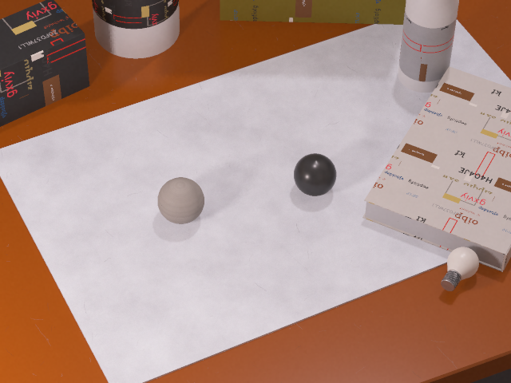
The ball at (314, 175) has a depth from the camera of 1.38 m.
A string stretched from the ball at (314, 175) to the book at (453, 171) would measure 0.13 m.
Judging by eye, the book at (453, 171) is 1.40 m from the camera.
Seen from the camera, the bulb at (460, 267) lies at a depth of 1.32 m.
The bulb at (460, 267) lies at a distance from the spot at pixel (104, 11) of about 0.45 m.
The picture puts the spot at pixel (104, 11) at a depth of 1.50 m.
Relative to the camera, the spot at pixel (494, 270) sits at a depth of 1.35 m.
